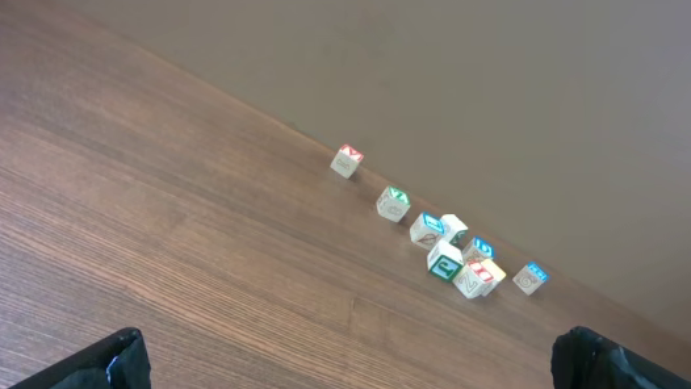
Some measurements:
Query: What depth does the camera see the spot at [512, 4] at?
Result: Estimated at 52.1 cm.
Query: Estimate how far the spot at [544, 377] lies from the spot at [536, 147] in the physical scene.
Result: About 31.7 cm, straight-line.
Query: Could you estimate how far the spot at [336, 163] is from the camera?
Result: Looks like 57.4 cm.
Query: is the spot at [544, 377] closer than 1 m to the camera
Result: Yes.
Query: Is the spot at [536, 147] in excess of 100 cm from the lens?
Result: No.
